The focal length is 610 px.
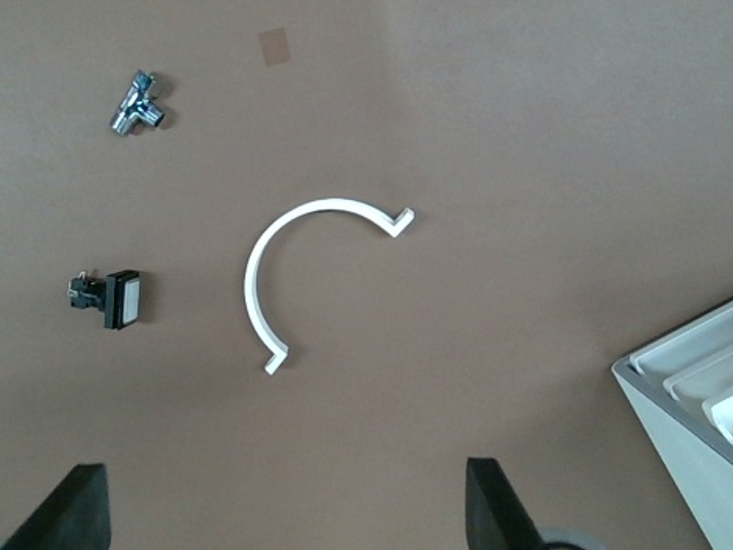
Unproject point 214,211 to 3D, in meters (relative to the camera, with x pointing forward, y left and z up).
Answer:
(0.552, 0.141, 0.059)

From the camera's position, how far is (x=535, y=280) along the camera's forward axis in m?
0.58

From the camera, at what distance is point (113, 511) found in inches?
23.87

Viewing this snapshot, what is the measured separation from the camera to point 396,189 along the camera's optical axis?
55.5 cm

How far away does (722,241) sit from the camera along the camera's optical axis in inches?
22.62

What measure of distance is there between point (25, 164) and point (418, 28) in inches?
14.96

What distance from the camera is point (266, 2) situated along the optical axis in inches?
20.39

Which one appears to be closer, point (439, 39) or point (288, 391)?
point (439, 39)

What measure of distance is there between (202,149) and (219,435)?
0.911 feet

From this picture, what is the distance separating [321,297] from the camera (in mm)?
572

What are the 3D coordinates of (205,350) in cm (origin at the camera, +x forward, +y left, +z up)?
(57.8, 15.5, -7.2)

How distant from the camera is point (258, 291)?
568 millimetres

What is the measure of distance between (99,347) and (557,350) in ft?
1.44

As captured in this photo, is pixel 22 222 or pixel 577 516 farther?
pixel 577 516

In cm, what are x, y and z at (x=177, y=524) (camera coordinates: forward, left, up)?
(61.2, 19.2, -25.2)

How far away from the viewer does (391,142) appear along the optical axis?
0.55m

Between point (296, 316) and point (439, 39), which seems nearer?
point (439, 39)

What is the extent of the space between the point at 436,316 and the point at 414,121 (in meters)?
0.18

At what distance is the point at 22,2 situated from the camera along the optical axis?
1.669 ft

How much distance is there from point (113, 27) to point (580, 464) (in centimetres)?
60.3

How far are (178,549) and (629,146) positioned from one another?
586mm
